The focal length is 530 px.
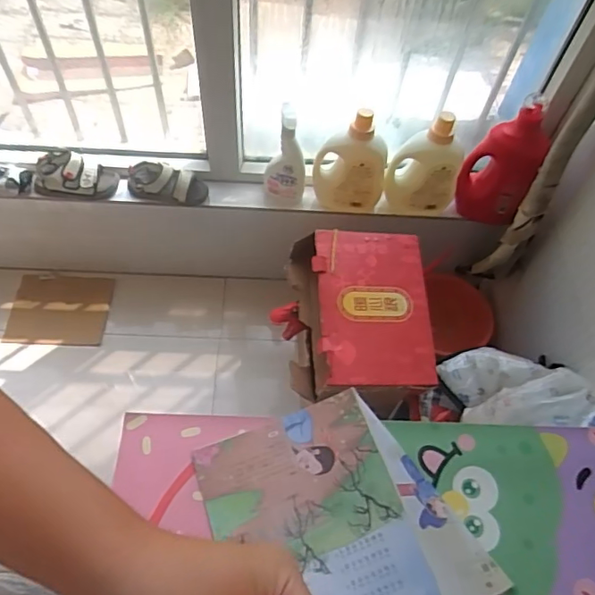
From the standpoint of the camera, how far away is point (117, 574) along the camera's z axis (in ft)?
0.816

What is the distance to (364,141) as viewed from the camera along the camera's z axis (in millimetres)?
1220

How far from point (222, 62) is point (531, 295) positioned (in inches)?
37.23

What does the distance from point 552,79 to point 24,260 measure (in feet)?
5.104

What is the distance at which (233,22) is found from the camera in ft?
3.649

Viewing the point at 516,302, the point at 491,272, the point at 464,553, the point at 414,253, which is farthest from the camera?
the point at 491,272

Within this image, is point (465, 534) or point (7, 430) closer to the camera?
point (7, 430)

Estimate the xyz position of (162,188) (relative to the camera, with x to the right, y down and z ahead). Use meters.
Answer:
(-0.339, -0.272, 1.320)

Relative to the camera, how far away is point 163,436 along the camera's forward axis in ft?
1.685

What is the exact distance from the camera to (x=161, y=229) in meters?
1.715

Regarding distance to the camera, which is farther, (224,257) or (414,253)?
(224,257)

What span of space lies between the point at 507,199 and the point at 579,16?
1.390 ft

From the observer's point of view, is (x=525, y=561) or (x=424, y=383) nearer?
(x=525, y=561)

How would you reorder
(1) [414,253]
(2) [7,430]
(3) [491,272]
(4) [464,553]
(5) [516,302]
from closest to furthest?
(2) [7,430], (4) [464,553], (1) [414,253], (5) [516,302], (3) [491,272]

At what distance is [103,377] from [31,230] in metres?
0.610

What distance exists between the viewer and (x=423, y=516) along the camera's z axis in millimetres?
479

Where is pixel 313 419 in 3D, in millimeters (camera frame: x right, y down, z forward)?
(15, 120, 519)

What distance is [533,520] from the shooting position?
0.502m

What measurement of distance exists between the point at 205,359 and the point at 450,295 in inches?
30.11

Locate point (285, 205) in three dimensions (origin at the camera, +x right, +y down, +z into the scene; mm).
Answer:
(-32, -243, 1398)

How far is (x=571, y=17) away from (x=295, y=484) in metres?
1.127

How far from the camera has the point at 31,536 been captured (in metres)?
0.256

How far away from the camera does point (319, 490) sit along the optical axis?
490 mm
